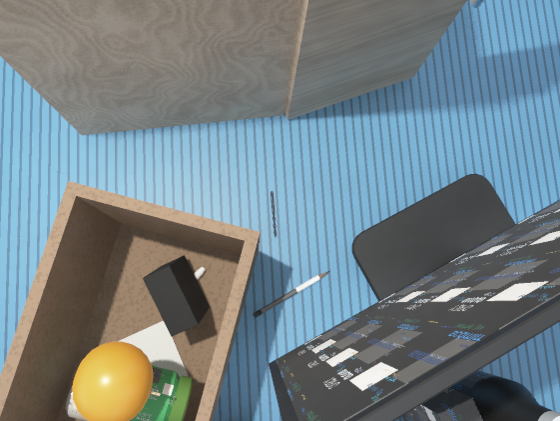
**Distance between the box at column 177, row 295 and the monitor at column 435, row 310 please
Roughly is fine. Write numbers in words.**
thirty-one centimetres

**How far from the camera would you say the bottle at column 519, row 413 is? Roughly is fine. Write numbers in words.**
forty-five centimetres

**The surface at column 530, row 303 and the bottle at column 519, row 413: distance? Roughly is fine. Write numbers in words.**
twenty-eight centimetres

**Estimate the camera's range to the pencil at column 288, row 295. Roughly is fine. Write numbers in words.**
sixty-four centimetres

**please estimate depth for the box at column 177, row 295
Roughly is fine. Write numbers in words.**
fifty-five centimetres

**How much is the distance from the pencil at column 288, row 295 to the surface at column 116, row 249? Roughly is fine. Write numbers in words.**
twenty-four centimetres

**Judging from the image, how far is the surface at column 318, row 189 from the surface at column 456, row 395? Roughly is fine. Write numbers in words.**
thirty-one centimetres

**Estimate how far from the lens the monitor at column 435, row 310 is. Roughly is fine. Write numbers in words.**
thirty-four centimetres

